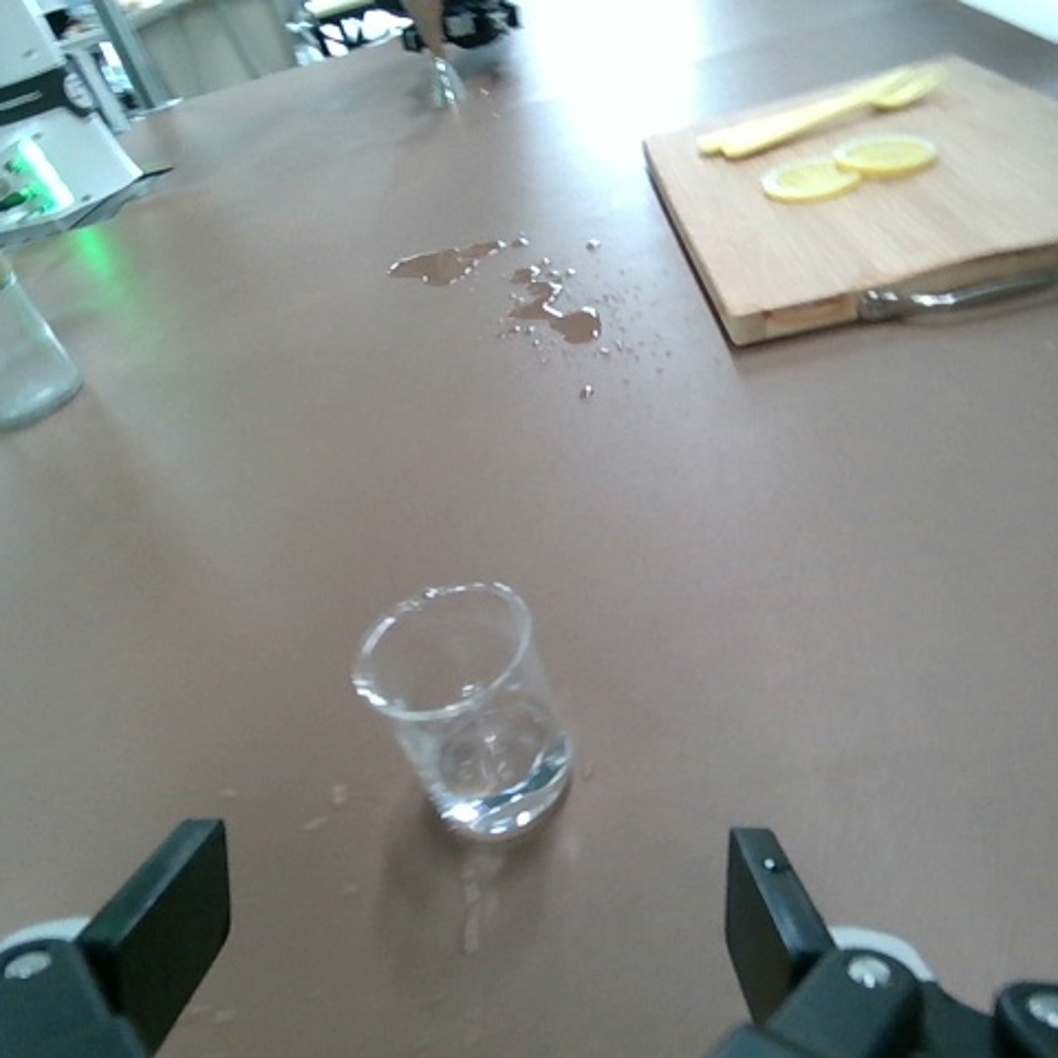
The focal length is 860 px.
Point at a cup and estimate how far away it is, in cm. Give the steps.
Position in the image: (479, 750)
Endpoints: (409, 600), (548, 809)
Apparent span = √((548 − 409)² + (809 − 600)²) = 251 px
Actual span ≈ 7.3 cm
Distance from the camera = focal length × actual span ÷ apparent span = 860 × 7.3 ÷ 251 = 25.0 cm
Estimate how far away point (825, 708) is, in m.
0.253
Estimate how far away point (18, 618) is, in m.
0.398
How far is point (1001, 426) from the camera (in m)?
0.329
